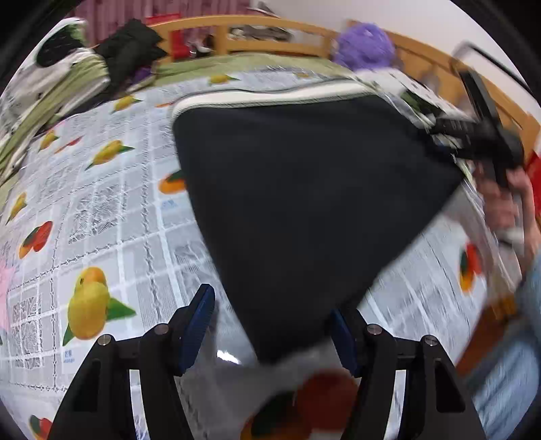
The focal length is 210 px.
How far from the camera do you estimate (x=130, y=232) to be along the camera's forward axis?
156 millimetres

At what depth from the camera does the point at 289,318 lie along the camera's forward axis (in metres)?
0.110

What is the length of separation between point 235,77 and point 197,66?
330 mm

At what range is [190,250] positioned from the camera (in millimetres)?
153

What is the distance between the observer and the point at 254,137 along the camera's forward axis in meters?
0.172

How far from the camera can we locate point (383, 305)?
13.7 centimetres

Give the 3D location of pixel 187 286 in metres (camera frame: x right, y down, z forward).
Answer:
(-0.057, 0.037, 0.136)

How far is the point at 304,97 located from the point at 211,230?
0.692 ft

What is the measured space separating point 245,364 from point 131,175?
229 mm

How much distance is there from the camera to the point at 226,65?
58.5 cm

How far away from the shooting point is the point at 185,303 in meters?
0.128

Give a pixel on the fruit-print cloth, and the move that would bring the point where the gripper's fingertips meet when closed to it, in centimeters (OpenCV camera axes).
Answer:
(101,210), offset (-17.6, -6.1, 3.6)

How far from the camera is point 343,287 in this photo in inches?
4.74

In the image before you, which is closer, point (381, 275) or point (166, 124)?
point (381, 275)

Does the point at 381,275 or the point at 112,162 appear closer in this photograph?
the point at 381,275

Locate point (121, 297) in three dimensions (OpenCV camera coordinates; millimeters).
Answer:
(-110, 47, 123)

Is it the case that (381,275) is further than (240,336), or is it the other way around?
(381,275)

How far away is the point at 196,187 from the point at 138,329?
113mm
